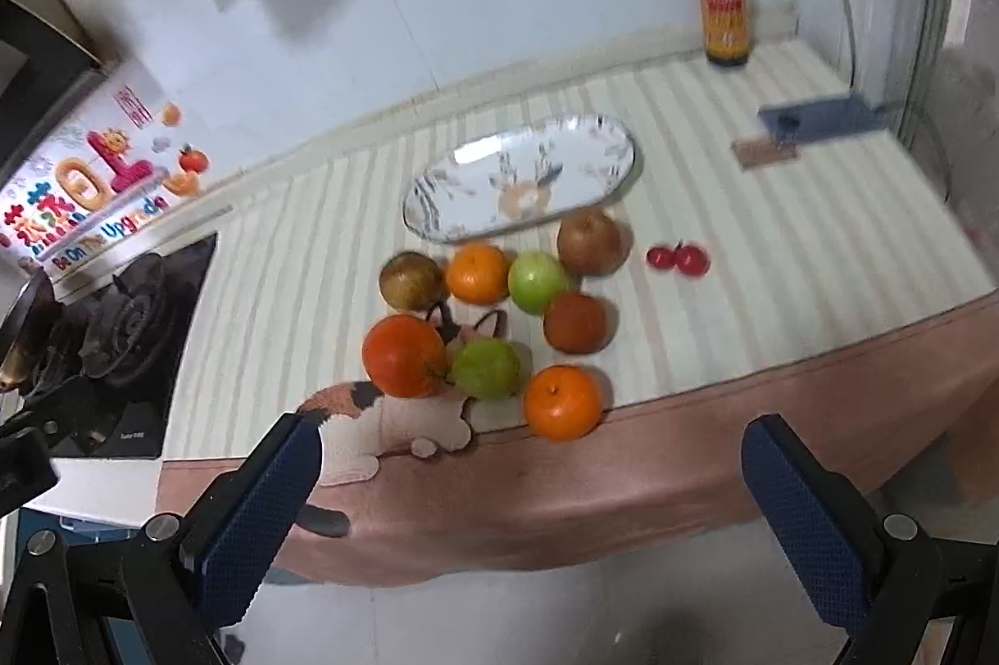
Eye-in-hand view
[request] If only a small saucer is free to put one down on, which would fit on it more easily, the green apple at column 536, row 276 or the oval patterned plate at column 509, row 180?
[reply] the green apple
[request] Suppose the green apple exactly fills one box and the oval patterned plate at column 509, row 180 exactly fills another. Which box holds the oval patterned plate at column 509, row 180, the smaller box or the bigger box?
[reply] the bigger box
